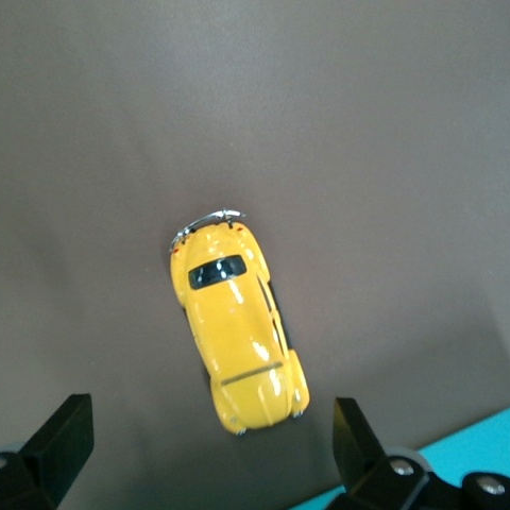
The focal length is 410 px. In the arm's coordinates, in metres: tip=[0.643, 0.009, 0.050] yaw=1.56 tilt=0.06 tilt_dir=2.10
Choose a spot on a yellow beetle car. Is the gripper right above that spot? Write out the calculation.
Yellow beetle car: pixel (218, 266)
Where the gripper would land: (217, 379)
Gap right in the image ≈ 0.001 m
Gap up in the image ≈ 0.054 m
Image right, in the arm's axes = (cos(yaw), sin(yaw)) = (cos(1.56), sin(1.56)) = (0.011, 1.000)
Image up, in the arm's axes = (-sin(yaw), cos(yaw)) = (-1.000, 0.011)
Move = gap right * image right + gap up * image up = 0.001 * (0.011, 1.000) + 0.054 * (-1.000, 0.011) = (-0.054, 0.002) m
Goal = tip + move = (0.643, 0.009) + (-0.054, 0.002) = (0.589, 0.011) m
Length of the move = sqrt((-0.054)^2 + 0.002^2) = 0.054 m
Lined up (within 0.02 m)? 0.054 >= 0.02, so no
